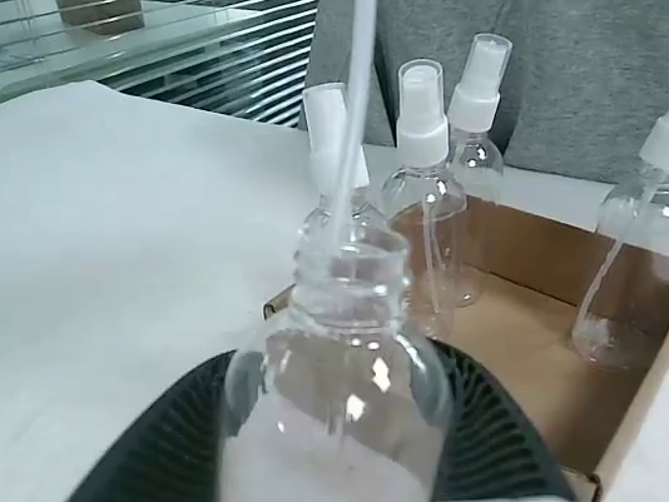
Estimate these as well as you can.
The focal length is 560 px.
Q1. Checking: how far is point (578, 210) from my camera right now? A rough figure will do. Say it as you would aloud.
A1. Forty-two centimetres.

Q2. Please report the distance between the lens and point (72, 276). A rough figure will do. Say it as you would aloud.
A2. Thirty-seven centimetres.

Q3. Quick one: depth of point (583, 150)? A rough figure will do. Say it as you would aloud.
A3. Forty-five centimetres.

